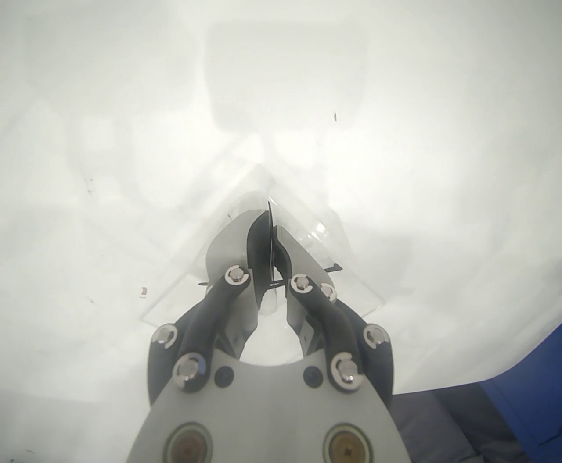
Question: Farther one, point [445, 167] or point [295, 87]? Format: JSON
Answer: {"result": "point [445, 167]"}

Question: Next: point [73, 380] or point [59, 257], which is closer to the camera? Format: JSON
Answer: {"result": "point [59, 257]"}

Question: How far off is point [186, 245] from whoever took this picture (inches)? Format: JSON
Answer: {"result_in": 5.2}

Question: Estimate the true distance between point [295, 87] and point [392, 205]. (in inches) Format: JSON
Answer: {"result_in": 3.5}

